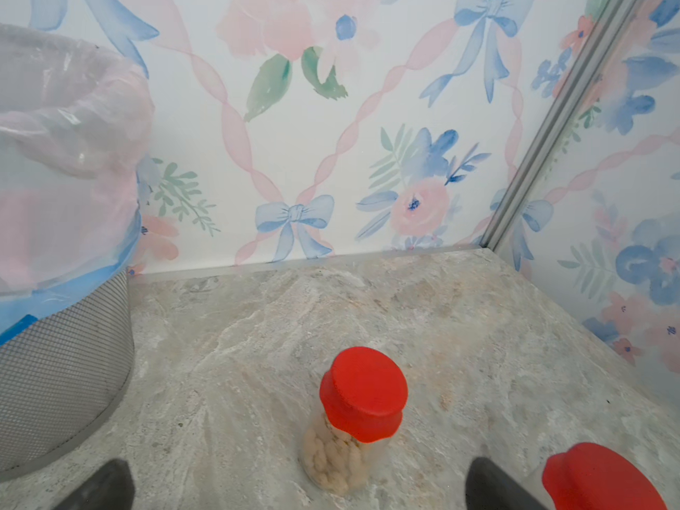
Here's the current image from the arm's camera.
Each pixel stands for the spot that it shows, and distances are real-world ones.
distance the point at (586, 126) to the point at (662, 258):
0.25 metres
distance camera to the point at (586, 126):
0.71 metres
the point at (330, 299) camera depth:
0.55 metres
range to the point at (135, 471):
0.29 metres
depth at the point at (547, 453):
0.43 metres
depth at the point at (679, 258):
0.61 metres
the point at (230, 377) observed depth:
0.40 metres
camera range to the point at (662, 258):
0.63 metres
